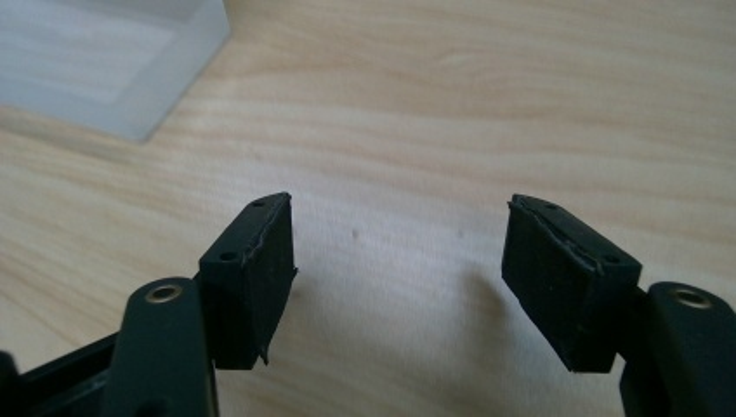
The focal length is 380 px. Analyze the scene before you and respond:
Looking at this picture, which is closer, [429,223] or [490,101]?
[429,223]

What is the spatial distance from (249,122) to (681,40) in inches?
7.65

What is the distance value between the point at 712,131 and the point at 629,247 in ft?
0.227

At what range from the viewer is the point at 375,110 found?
0.147 metres

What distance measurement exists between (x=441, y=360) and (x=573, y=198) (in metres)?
0.072

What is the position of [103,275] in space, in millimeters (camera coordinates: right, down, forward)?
(-80, 20, 114)

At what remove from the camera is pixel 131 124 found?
0.134m

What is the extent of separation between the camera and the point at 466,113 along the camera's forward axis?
0.147 metres

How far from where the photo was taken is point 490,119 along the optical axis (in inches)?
5.74

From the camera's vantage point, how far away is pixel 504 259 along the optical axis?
3.95 inches

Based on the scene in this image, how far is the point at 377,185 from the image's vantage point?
0.130m

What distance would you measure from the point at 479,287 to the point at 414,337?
2.5 cm

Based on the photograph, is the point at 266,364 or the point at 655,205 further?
the point at 655,205

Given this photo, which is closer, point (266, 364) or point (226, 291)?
point (226, 291)

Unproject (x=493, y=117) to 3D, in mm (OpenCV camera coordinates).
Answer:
(49, -35, 146)

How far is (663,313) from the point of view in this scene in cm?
5.8

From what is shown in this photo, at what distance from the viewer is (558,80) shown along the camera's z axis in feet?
0.514
